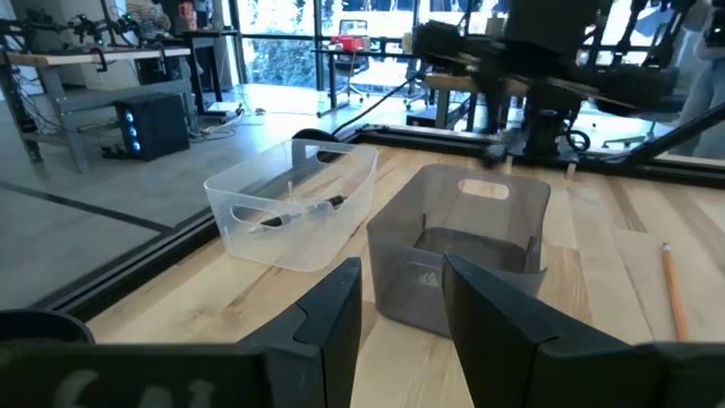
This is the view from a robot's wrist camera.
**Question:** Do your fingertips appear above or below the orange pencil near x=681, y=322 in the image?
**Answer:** The fingertips appear above the orange pencil near x=681, y=322 in the image.

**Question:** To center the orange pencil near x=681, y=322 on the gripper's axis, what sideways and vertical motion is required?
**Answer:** The sideways and vertical offset from the gripper's axis to the orange pencil near x=681, y=322 is 26.4 centimeters to the right and 14.7 centimeters down.

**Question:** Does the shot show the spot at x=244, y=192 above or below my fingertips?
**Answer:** In the shot, the spot at x=244, y=192 is above the fingertips.

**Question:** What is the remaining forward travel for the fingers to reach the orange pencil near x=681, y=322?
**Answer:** Projected onto the approach axis, the distance from the fingertips to the orange pencil near x=681, y=322 comes to 16.8 centimeters.

